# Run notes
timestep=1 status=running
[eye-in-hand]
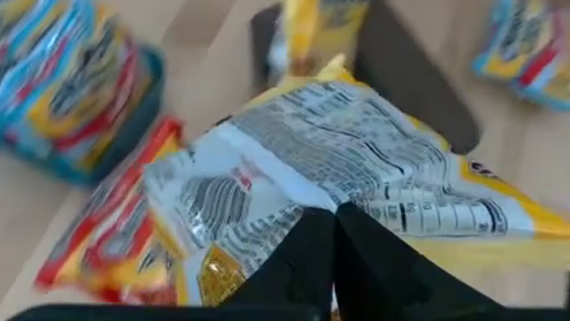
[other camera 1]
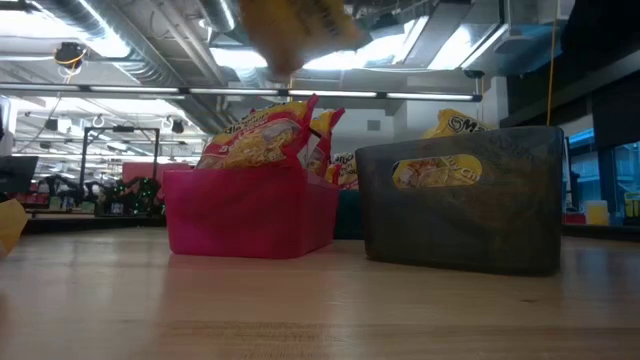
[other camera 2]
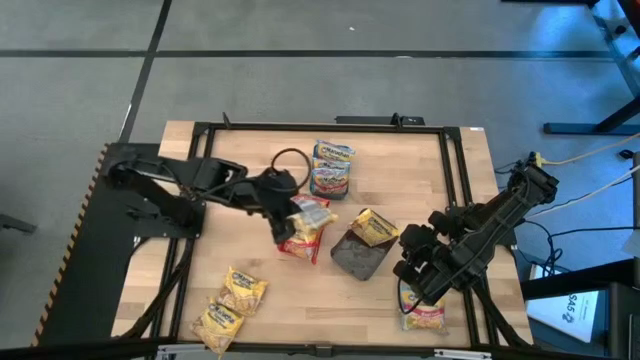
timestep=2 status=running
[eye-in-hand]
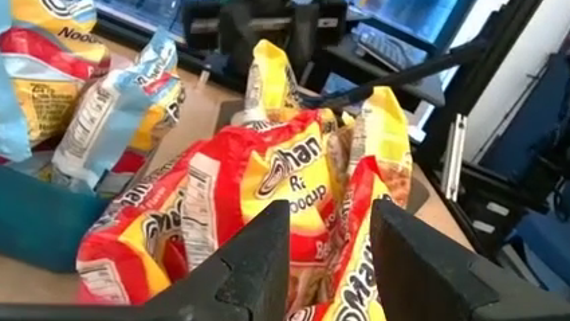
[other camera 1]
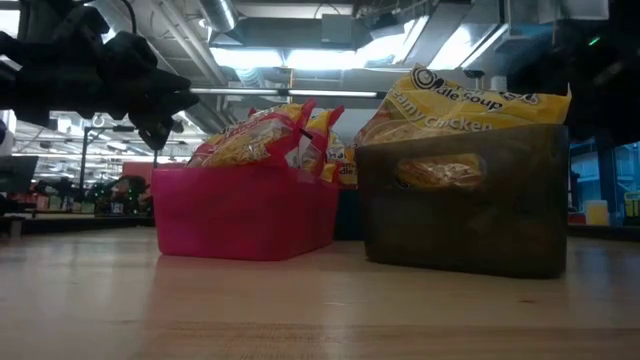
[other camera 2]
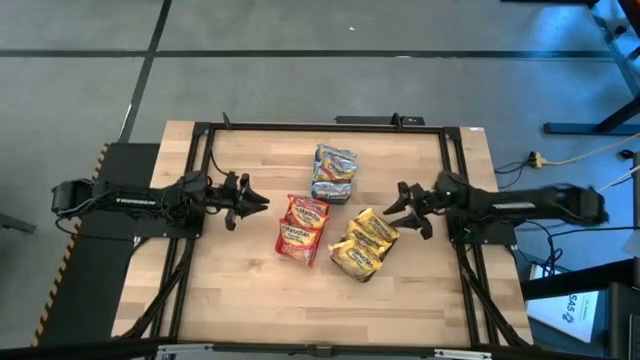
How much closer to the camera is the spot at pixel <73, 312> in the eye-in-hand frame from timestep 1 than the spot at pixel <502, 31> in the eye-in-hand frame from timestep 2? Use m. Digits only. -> 0.640
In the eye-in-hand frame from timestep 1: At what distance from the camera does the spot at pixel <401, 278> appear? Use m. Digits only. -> 0.067
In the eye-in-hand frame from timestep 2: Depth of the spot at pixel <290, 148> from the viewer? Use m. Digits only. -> 0.251
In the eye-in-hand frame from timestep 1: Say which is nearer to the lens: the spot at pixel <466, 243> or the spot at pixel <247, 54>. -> spot at pixel <466, 243>
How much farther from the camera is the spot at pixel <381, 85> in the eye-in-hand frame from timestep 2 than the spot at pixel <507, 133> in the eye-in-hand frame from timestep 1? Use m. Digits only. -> 0.259
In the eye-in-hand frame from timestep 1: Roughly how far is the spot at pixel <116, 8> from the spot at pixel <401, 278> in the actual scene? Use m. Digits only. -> 0.454
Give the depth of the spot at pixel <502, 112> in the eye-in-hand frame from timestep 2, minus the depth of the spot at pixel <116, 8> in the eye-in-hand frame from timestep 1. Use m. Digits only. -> 2.671
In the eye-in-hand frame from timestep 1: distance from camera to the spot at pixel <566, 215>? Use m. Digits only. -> 0.453
